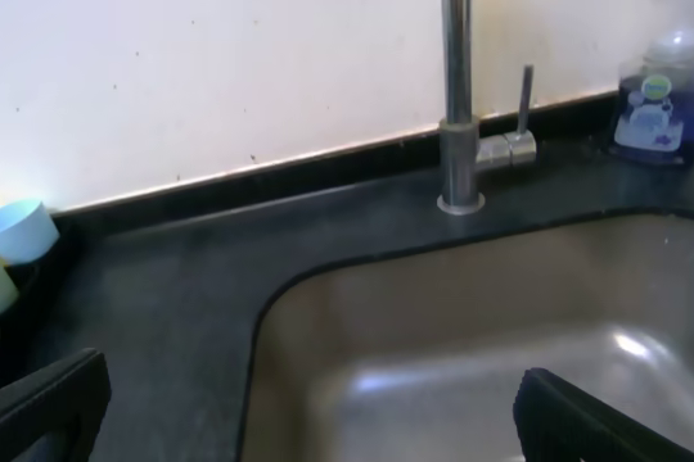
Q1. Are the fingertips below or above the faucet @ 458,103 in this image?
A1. Below

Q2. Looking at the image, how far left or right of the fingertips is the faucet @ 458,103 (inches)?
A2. Right: 4.7 inches

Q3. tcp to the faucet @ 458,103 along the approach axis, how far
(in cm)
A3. 30.6 centimetres

